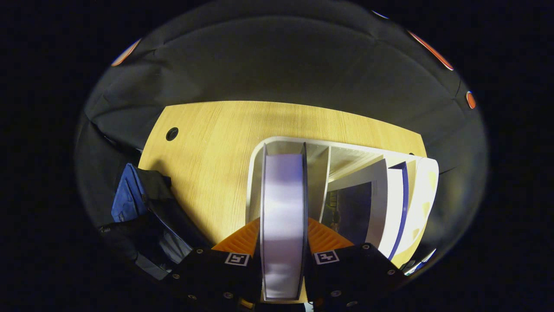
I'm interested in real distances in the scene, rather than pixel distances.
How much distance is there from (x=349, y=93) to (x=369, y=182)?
0.274m

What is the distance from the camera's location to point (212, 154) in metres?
0.344

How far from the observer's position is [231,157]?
34.1cm

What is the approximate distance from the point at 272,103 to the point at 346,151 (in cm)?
32.6

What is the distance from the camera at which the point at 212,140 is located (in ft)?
1.180

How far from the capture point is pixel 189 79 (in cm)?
25.2

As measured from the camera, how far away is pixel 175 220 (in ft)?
0.701

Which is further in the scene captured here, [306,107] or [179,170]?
[306,107]

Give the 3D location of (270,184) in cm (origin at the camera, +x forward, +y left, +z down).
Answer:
(12.0, 0.7, 2.5)

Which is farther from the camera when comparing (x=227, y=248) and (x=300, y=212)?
(x=300, y=212)

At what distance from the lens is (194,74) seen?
23.6 centimetres

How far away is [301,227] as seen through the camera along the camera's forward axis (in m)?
0.101

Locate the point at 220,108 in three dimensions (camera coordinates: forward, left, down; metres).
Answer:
(0.401, 0.189, -0.188)

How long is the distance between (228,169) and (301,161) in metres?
0.248

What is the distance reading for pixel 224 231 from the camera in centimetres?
27.1

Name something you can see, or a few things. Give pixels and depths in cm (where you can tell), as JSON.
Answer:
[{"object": "white plastic bookshelf", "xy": [256, 173]}, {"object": "thick pale purple book", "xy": [283, 207], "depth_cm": 11.1}]

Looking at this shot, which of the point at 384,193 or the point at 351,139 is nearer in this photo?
the point at 384,193

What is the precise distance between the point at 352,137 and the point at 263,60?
0.323 meters
